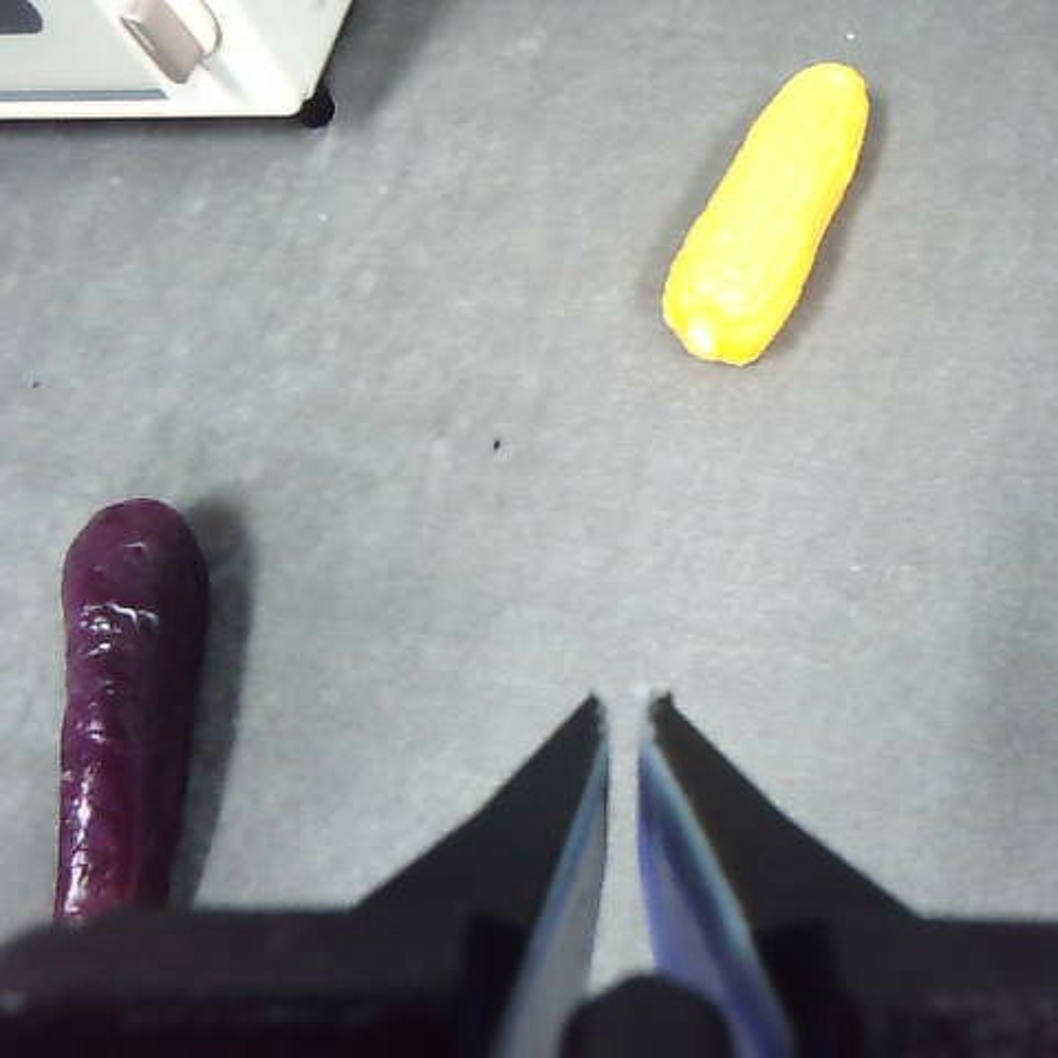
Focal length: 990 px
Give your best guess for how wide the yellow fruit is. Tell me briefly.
The yellow fruit measures 4.2 cm across.
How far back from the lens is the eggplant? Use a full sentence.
From the viewpoint of this photo, the eggplant is 31.4 cm away.
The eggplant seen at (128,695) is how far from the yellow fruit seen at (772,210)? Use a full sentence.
The estimated distance from the eggplant to the yellow fruit is 26.2 cm.
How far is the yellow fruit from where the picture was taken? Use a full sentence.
Seen from the camera, the yellow fruit lies at a depth of 33.9 cm.
